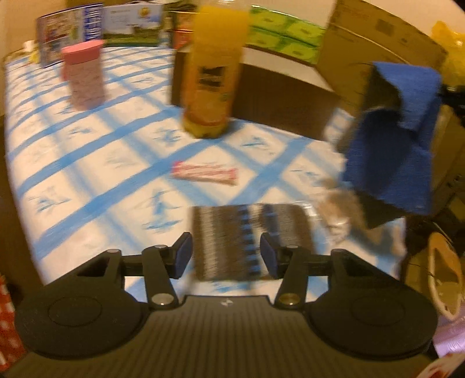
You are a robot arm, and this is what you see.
[request] Swiping on a touchscreen showing this image from the pink snack packet at (203,174) straight over to the pink lidded cup, would the swipe go right or left?
[A] left [B] right
[reply] [A]
[request] Suppose you tipped the photo onto its side so its top edge faced right. Which of the orange juice bottle at (215,76) or the pink snack packet at (203,174) would sit nearer the right edge?
[A] the pink snack packet [B] the orange juice bottle
[reply] [B]
[request] From the camera's view, which side of the pink snack packet at (203,174) should I push, right or left, to slide it away from the pink lidded cup?
[A] left [B] right
[reply] [A]
[request] If you scatter-plot the objects' pixel coordinates on matplotlib's default y-up axes without inverting them, which of the pink lidded cup or the pink snack packet at (203,174) is plotted lower?
[A] the pink snack packet [B] the pink lidded cup
[reply] [B]
